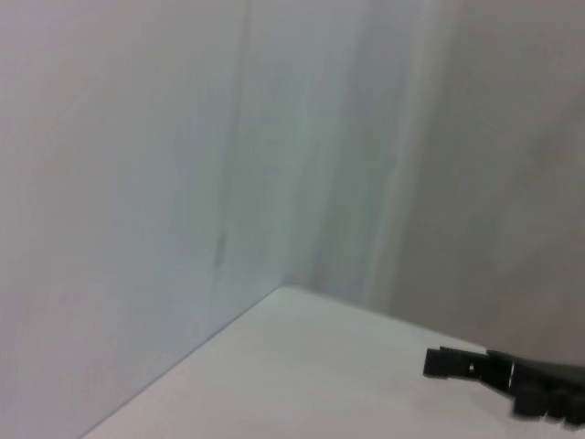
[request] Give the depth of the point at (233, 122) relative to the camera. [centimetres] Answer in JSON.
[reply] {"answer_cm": 58.2}
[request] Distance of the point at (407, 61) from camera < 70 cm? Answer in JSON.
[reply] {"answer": false}
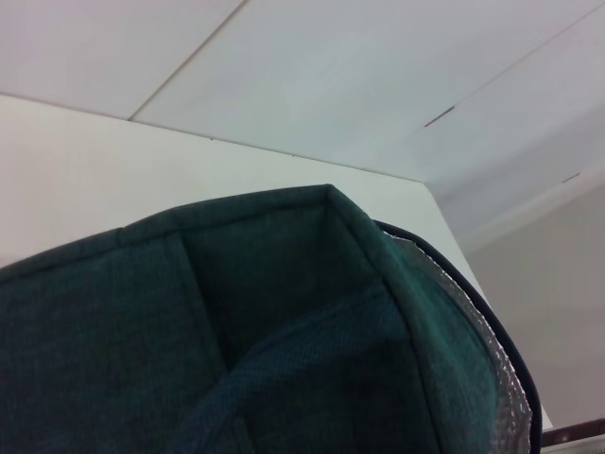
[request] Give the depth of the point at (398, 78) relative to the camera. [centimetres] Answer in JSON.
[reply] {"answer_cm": 57.3}
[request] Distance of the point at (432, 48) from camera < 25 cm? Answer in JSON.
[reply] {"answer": false}
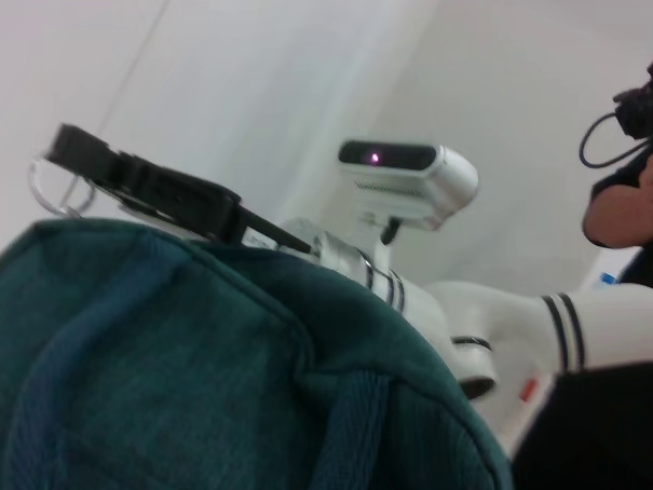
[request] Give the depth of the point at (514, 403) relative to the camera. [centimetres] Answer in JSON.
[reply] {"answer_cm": 162.9}
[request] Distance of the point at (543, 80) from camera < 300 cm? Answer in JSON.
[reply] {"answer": true}
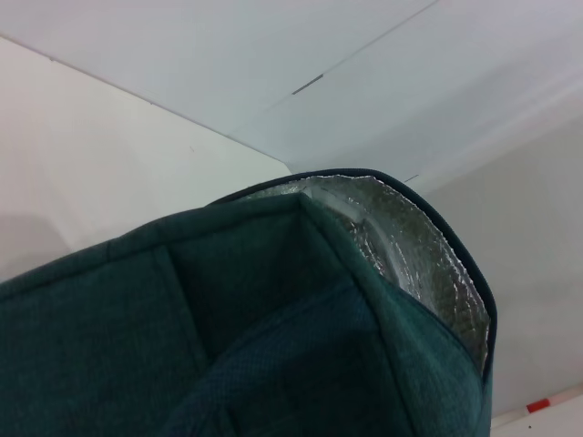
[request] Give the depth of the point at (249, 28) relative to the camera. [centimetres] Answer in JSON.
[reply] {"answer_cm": 50.2}
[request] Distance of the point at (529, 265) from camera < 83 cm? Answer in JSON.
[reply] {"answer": false}
